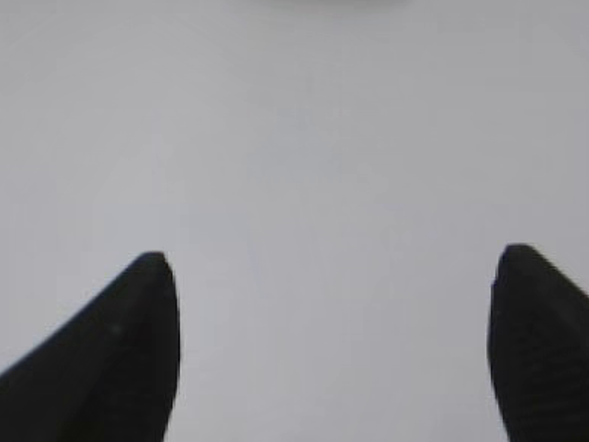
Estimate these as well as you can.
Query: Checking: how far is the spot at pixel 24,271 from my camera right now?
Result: 384 mm
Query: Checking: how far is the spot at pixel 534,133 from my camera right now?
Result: 413 mm
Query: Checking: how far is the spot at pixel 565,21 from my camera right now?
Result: 461 mm
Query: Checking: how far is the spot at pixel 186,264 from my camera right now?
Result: 381 mm
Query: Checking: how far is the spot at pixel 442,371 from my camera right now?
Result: 341 mm
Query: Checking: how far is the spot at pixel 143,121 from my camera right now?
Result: 434 mm
